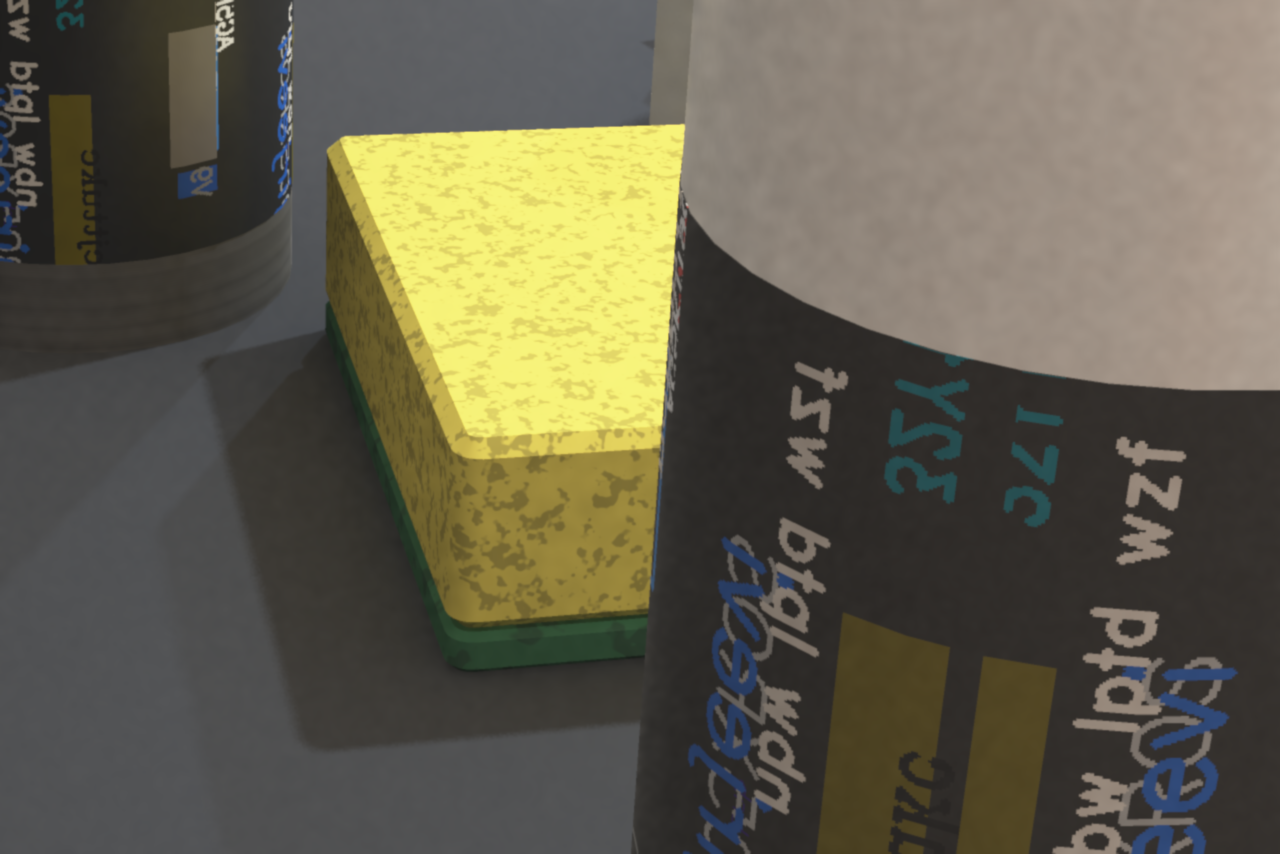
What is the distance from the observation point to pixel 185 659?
13.64 inches

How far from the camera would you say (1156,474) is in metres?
0.17

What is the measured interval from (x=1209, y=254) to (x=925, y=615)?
0.101 feet

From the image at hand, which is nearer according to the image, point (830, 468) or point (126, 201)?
point (830, 468)

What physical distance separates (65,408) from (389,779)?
0.355 feet

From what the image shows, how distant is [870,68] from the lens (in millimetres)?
165

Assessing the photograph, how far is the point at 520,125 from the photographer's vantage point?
0.52 meters

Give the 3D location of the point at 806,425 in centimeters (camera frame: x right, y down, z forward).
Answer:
(1.1, 0.0, 17.7)

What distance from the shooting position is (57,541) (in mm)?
371

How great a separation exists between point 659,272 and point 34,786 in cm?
11.6

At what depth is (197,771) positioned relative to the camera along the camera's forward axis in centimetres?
32.4

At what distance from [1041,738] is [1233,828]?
0.02 metres

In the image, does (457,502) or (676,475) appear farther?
(457,502)

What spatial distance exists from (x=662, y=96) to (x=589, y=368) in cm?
15.5

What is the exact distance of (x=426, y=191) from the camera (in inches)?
15.88

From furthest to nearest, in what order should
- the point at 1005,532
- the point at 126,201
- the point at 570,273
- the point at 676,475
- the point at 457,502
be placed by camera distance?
1. the point at 126,201
2. the point at 570,273
3. the point at 457,502
4. the point at 676,475
5. the point at 1005,532

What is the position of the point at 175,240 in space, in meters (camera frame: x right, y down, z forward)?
(-0.072, -0.029, 0.421)

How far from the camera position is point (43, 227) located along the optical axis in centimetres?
41.3

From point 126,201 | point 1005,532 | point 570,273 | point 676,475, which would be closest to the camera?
point 1005,532

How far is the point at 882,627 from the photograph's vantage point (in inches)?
7.04

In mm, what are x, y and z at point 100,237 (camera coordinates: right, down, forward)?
(-82, -29, 415)
